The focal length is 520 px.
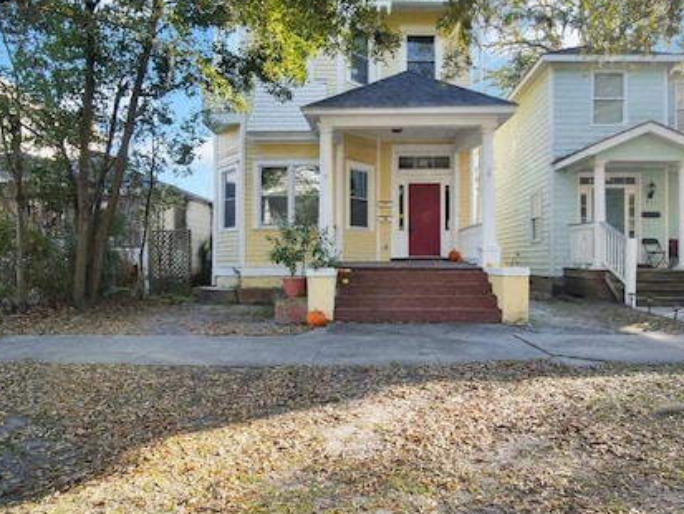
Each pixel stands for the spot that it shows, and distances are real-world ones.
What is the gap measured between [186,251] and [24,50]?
21.8 feet

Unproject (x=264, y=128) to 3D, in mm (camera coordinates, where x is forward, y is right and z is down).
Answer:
(12908, -1886, -3170)

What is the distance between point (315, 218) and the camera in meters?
12.4

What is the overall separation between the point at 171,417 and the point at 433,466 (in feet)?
6.99

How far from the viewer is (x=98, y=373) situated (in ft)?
18.3

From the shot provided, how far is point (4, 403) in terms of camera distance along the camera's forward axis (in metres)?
4.61

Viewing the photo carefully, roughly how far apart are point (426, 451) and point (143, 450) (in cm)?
181

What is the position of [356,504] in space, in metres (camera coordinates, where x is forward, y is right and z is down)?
(2.66, 0.08, 1.23)

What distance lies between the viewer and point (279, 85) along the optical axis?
411 inches

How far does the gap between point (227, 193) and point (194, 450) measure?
35.4 ft

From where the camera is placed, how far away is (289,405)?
439 cm

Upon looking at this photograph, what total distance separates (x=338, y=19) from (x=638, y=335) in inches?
239

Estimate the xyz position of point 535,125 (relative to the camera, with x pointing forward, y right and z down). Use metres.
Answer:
(14.94, 5.73, -3.89)

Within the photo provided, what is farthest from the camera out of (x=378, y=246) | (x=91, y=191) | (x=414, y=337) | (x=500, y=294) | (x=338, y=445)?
(x=378, y=246)

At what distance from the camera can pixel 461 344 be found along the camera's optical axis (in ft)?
23.0

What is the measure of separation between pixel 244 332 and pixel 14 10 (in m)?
6.05

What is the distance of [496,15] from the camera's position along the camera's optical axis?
870 cm

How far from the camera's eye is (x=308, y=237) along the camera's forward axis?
30.8ft

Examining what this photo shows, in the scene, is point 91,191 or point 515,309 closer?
point 515,309

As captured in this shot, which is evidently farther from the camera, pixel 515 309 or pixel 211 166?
pixel 211 166

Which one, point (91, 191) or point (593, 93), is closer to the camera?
point (91, 191)

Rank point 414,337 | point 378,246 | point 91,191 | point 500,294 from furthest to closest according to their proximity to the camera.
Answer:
point 378,246
point 91,191
point 500,294
point 414,337

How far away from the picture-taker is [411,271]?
1005 cm
